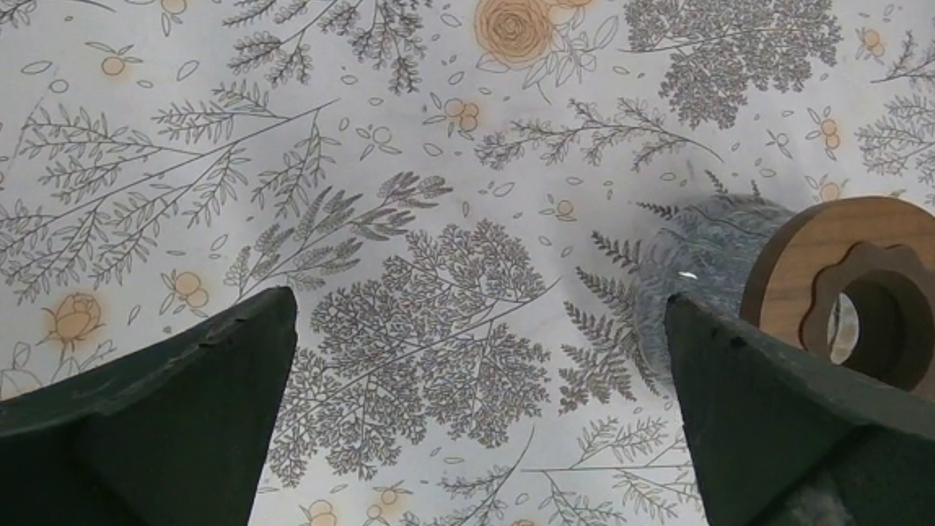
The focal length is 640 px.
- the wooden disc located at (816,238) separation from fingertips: 13.9 cm.
